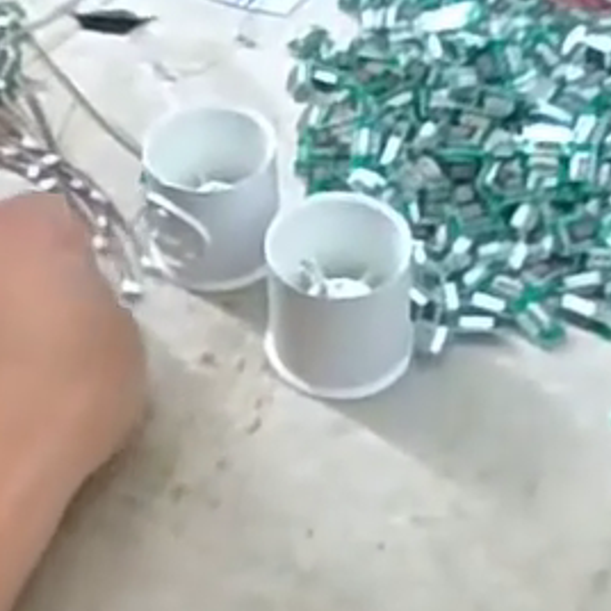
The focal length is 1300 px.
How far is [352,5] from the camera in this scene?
2.027 feet

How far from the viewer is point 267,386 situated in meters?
0.479

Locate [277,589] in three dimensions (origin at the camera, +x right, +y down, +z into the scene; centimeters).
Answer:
(-1.0, 9.1, 42.9)

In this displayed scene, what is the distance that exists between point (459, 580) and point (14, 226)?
183mm

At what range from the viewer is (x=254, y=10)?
2.065 ft

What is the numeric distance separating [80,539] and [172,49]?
0.859ft

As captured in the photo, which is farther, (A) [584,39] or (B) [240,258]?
(A) [584,39]

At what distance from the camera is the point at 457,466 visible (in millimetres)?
456

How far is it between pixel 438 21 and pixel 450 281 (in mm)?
143

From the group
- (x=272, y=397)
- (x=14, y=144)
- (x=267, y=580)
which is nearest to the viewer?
(x=267, y=580)

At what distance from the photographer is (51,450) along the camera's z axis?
395mm

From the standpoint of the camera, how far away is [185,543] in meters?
0.441

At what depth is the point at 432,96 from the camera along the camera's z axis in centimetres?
54.5

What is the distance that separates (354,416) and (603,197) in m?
0.138

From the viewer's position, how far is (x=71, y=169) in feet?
1.793

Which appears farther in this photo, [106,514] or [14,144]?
[14,144]

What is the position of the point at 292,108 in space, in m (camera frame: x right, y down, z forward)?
(-0.005, -0.088, 0.578)

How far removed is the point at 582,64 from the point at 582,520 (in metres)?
0.214

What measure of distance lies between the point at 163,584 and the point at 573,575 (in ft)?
0.431

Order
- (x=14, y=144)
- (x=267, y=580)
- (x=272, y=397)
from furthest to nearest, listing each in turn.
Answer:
(x=14, y=144), (x=272, y=397), (x=267, y=580)

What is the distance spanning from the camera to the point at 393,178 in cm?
52.8

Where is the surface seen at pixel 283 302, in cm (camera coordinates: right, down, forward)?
(-0.8, -0.1, 46.2)
